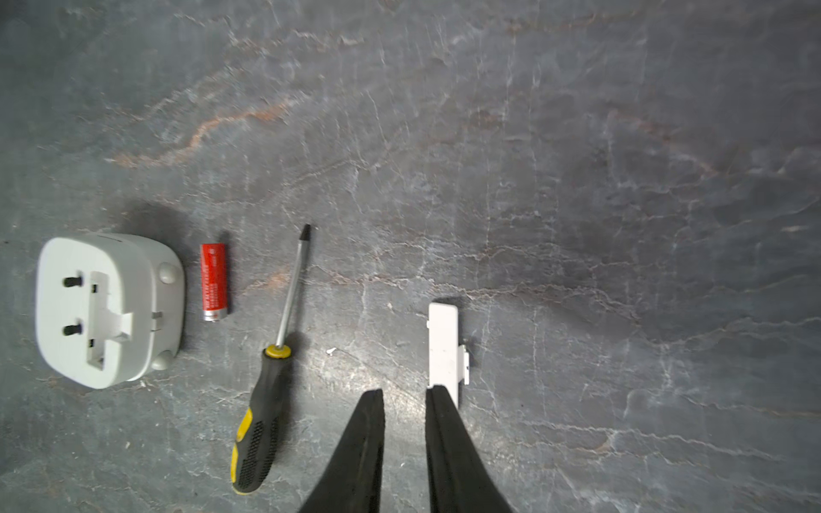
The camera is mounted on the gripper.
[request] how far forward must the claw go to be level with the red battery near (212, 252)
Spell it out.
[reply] ten centimetres
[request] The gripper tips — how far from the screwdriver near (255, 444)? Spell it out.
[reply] thirteen centimetres
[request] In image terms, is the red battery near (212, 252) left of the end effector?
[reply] yes
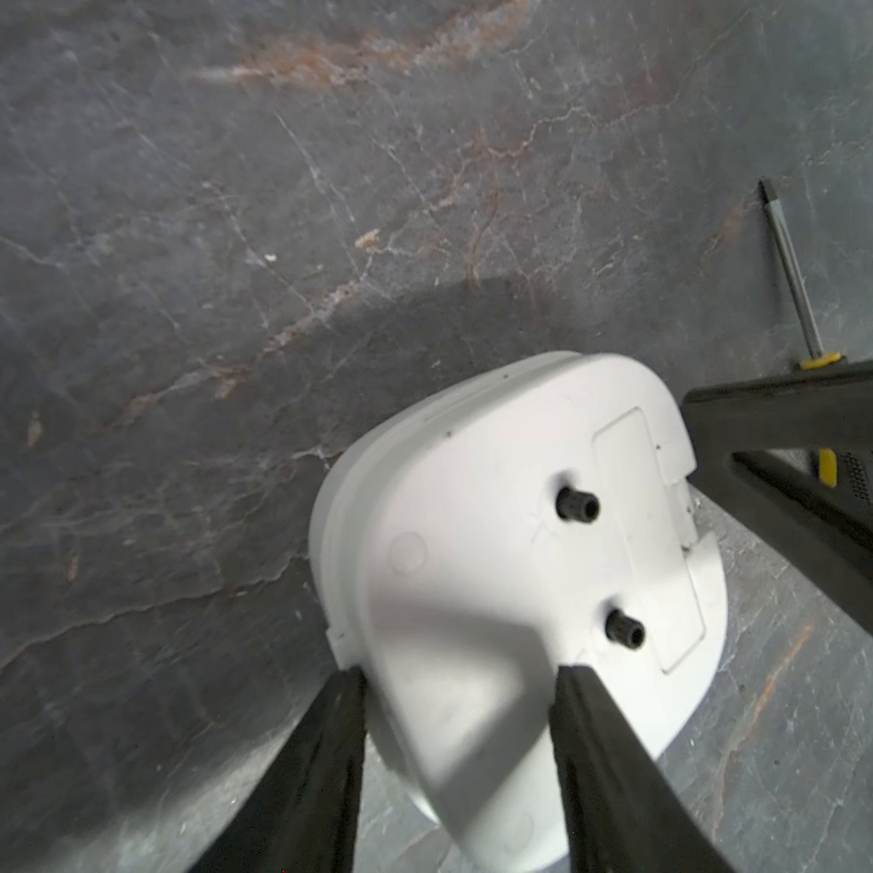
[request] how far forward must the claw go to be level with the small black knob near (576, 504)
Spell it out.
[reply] two centimetres
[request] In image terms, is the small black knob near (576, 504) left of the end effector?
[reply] no
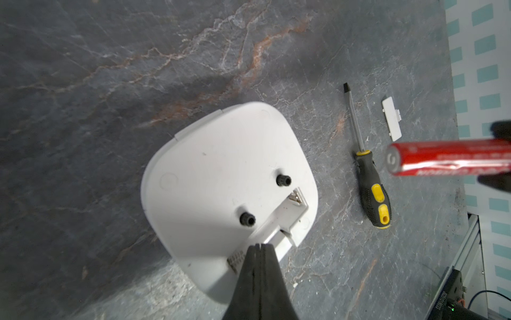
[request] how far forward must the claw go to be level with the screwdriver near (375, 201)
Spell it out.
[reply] nine centimetres
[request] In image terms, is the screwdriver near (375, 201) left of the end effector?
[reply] no
